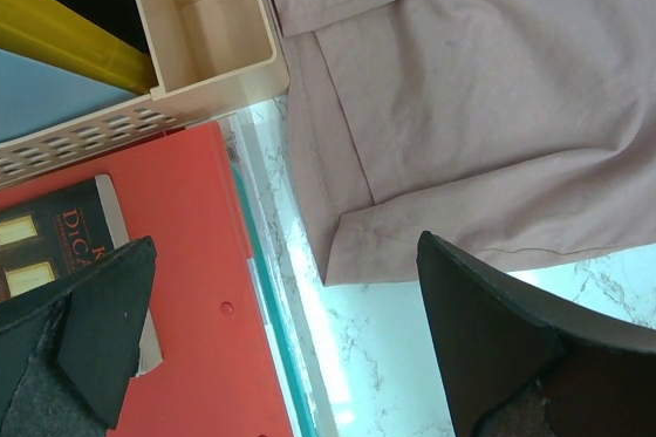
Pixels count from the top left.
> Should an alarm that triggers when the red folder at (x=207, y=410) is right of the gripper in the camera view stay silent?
yes
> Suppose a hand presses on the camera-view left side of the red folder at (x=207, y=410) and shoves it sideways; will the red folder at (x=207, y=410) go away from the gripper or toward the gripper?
toward the gripper
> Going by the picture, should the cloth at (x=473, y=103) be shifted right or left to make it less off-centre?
left
